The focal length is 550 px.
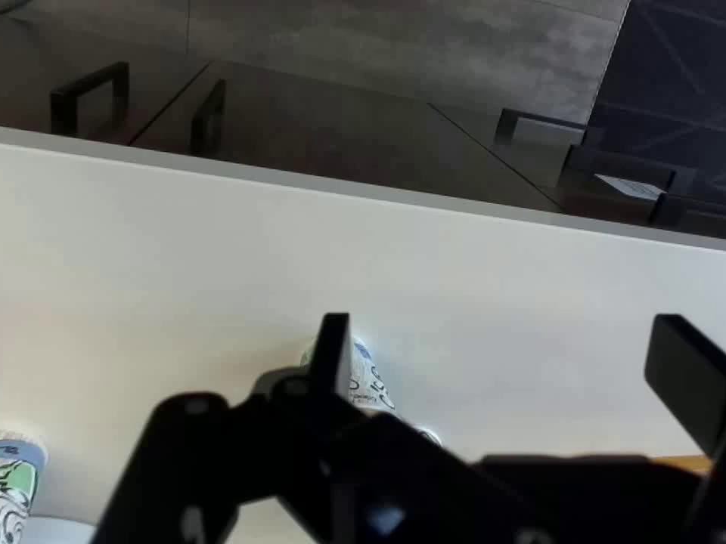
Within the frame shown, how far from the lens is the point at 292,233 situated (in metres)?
0.427

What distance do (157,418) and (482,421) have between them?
469mm

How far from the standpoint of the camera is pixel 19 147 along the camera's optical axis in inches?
14.97

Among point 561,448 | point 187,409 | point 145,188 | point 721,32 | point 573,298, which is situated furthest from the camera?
point 721,32

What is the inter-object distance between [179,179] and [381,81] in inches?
38.08

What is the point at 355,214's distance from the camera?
426 mm

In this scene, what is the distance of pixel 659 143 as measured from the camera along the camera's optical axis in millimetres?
1369

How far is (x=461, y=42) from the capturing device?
1.251 m

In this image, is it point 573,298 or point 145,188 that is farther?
point 573,298

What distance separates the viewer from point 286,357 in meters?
0.475

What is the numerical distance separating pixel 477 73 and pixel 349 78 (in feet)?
0.987

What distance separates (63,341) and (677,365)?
17.29 inches

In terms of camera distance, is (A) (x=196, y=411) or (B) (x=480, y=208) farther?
(B) (x=480, y=208)

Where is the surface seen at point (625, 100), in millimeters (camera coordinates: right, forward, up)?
(638, 1315, 416)

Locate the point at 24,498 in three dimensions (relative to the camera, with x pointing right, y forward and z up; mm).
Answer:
(-253, 431, -170)

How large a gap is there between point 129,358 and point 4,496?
4.89 inches

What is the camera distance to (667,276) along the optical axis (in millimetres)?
486

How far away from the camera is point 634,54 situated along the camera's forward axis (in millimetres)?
1268

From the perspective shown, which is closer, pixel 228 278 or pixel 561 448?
pixel 228 278

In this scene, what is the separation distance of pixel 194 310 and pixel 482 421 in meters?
0.289

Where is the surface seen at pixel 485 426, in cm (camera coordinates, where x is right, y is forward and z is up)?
(12.0, 53.7, -15.2)

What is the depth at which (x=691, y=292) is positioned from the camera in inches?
19.54

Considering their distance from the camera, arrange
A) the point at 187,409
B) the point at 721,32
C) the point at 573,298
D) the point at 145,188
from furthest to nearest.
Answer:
the point at 721,32, the point at 573,298, the point at 145,188, the point at 187,409
